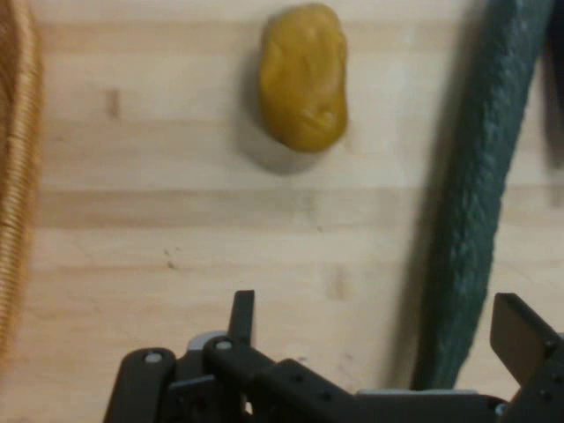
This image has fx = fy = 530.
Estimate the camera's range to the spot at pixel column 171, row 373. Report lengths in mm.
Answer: 120
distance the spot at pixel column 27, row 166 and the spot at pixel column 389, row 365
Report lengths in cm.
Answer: 23.7
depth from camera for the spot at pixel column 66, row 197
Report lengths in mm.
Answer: 339
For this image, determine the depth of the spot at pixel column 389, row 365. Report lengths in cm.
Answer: 33.1
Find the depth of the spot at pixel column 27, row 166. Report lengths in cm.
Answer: 28.2
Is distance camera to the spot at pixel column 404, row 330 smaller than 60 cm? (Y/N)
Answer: Y
